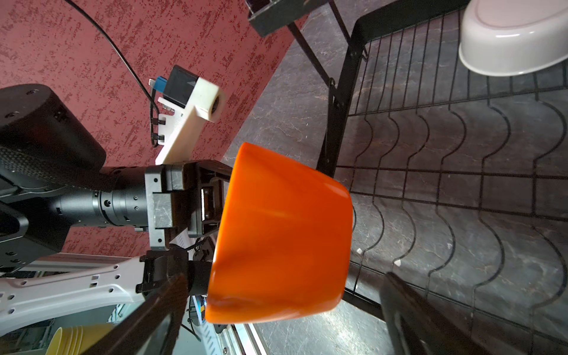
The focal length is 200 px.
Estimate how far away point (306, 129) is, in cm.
43.7
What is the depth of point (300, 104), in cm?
47.6
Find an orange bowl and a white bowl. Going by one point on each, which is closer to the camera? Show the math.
Orange bowl: at (281, 259), depth ≈ 10.3 cm
White bowl: at (513, 32), depth ≈ 19.6 cm
Compare the depths: 10.3 < 19.6
Closer to the camera: orange bowl
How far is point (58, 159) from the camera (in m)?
0.149
